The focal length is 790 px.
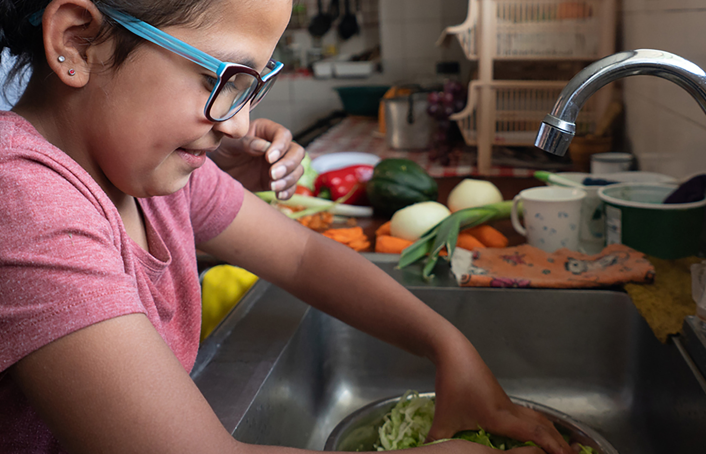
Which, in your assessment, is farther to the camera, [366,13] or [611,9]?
[366,13]

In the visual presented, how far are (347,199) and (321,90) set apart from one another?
285cm

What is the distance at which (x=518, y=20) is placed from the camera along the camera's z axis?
2.52 metres

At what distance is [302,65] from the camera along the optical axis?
4927 mm

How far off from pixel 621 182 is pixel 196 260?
0.94 meters

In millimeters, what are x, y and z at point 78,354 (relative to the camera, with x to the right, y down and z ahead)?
(-181, 84, 507)

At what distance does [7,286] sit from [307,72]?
4.44 metres

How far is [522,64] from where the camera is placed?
286 cm

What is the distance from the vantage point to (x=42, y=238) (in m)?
0.52

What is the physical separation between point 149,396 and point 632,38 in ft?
6.91

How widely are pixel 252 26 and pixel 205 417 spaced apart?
33 centimetres

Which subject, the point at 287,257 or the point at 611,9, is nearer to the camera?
the point at 287,257

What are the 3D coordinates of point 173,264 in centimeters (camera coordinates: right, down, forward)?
(-19, 4, 82)

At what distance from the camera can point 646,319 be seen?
3.84ft

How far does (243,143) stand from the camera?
3.78ft

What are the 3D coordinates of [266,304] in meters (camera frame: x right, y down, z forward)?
(-0.13, 0.12, 1.22)

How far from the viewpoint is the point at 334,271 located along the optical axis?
3.37ft

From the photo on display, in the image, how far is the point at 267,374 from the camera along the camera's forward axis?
972 mm

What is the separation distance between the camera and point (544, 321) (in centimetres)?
132

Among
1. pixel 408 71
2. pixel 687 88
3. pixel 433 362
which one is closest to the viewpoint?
pixel 687 88

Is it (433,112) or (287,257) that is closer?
(287,257)

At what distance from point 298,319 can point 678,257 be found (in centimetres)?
64

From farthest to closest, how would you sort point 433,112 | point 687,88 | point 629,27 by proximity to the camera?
point 433,112 → point 629,27 → point 687,88
